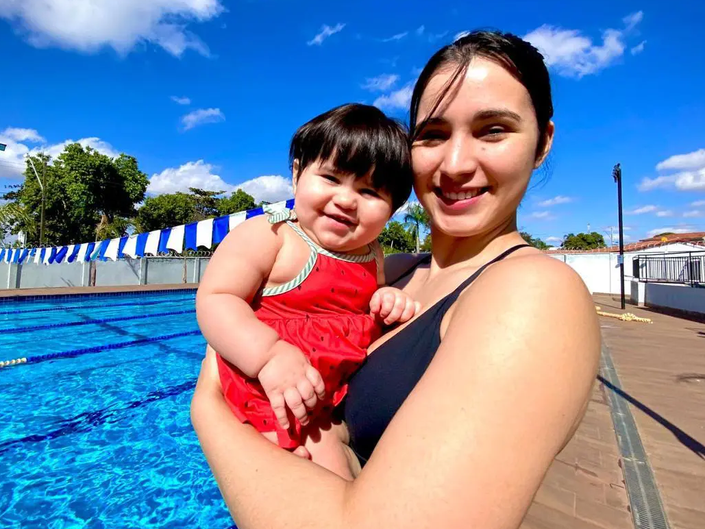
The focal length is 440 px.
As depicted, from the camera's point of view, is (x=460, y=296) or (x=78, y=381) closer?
(x=460, y=296)

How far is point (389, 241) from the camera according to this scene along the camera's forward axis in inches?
1537

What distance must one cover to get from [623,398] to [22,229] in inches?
1201

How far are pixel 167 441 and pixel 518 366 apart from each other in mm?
5716

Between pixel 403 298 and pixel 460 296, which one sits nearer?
pixel 460 296

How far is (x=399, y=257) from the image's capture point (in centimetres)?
211

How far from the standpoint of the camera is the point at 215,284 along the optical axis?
132cm

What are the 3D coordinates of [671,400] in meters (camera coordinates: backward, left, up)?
(-5.96, -3.99, -1.69)

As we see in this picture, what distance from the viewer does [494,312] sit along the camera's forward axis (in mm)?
879

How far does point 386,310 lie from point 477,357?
2.12 feet

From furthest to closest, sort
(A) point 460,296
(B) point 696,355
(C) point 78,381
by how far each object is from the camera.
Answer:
(B) point 696,355 > (C) point 78,381 > (A) point 460,296

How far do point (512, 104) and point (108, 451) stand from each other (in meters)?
5.71

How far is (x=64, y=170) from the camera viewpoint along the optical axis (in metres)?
27.0

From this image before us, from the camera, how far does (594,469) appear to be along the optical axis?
398 cm

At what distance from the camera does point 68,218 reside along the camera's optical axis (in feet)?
90.3

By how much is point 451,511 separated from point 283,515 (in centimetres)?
34

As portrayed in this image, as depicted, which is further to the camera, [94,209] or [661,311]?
[94,209]

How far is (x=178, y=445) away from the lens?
5.39 m

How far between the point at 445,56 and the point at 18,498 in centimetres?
516

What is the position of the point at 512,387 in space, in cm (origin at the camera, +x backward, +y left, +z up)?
(-79, -27, -21)

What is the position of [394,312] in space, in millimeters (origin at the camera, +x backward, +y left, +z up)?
(-1444, -133, -151)

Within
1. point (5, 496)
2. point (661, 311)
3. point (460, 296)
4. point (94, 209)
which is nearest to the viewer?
point (460, 296)

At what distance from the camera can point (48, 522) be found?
12.3 feet
